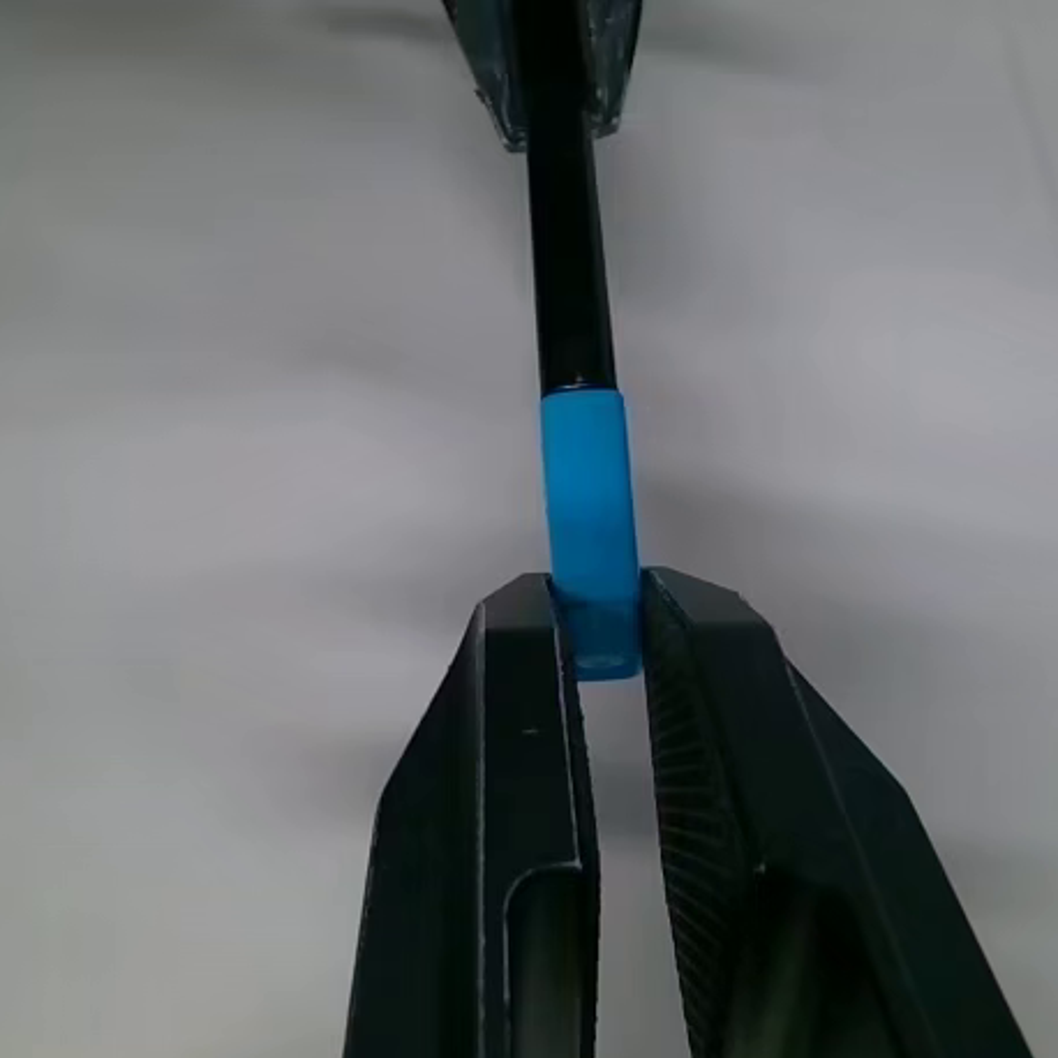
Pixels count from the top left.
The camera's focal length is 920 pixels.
Input: Give me the depth of the small bright-blue plastic cap. Measure in centimetres. Use a full sentence.
Output: Relative to the camera, the small bright-blue plastic cap sits at a depth of 9.7cm.
Input: So how long's the small bright-blue plastic cap in centimetres? Use a full sentence.
Output: The actual length of the small bright-blue plastic cap is close to 3.2cm.
